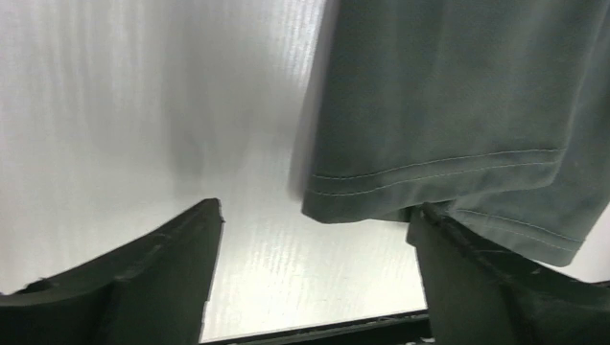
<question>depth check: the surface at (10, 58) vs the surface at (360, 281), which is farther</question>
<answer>the surface at (360, 281)</answer>
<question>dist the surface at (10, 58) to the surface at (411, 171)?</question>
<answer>about 0.149 meters</answer>
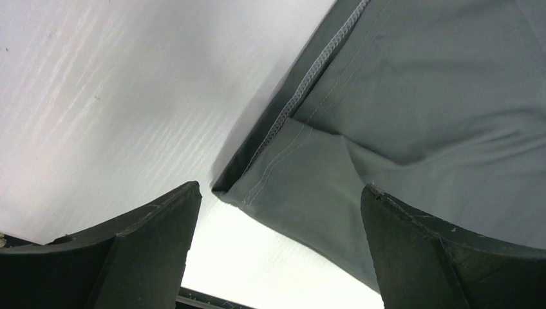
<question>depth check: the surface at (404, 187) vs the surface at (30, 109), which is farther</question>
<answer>the surface at (404, 187)</answer>
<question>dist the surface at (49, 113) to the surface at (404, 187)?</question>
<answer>about 0.291 meters</answer>
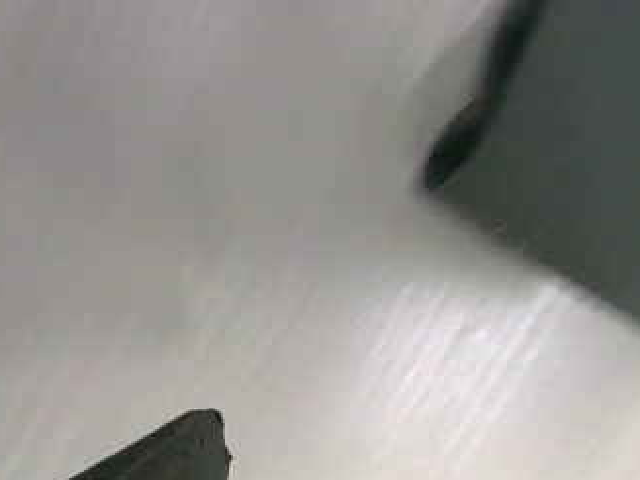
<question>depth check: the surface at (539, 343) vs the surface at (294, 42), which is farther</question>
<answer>the surface at (539, 343)</answer>
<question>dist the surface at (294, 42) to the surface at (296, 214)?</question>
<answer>about 0.032 meters</answer>
